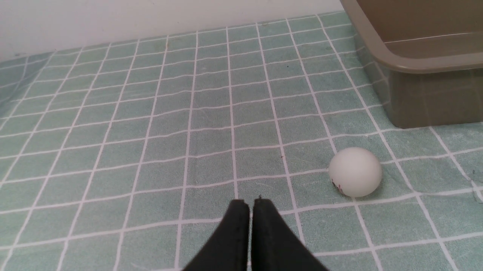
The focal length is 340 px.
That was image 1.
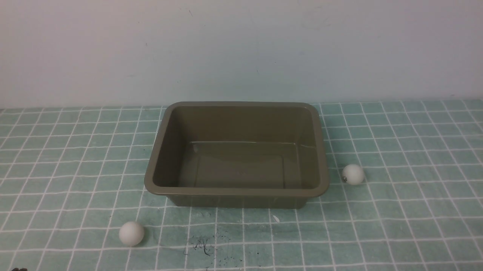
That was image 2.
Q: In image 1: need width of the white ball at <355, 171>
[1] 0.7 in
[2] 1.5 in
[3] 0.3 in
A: 2
